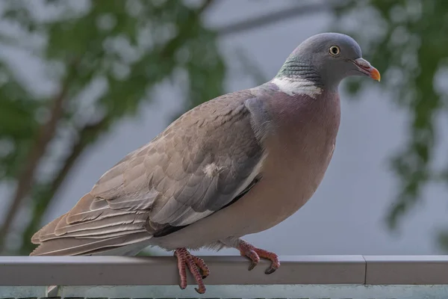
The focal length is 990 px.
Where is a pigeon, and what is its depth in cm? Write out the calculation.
Pixel: (219, 167)
Edges: (30, 254), (374, 69)
Size in pixels = √((374 - 30)² + (254 - 69)²) = 391 px
Real size ≈ 34.5 cm
Distance = focal length × real size / size in pixels = 990 × 34.5 / 391 = 87.4 cm
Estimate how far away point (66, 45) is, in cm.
129.0
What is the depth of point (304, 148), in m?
0.857
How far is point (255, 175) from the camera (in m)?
0.850
